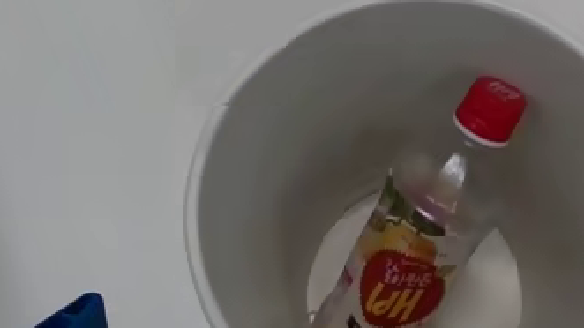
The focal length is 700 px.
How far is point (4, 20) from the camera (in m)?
0.60
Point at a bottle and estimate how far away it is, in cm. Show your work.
Pixel: (426, 217)
Edges: (377, 208), (468, 255)
Size in pixels = sqrt((468 - 377)**2 + (255 - 208)**2) = 102 px
True size ~ 5.6 cm
Depth = focal length * true size / size in pixels = 700 * 5.6 / 102 = 38.4 cm
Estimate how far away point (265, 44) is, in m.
0.59
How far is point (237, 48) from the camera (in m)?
0.59
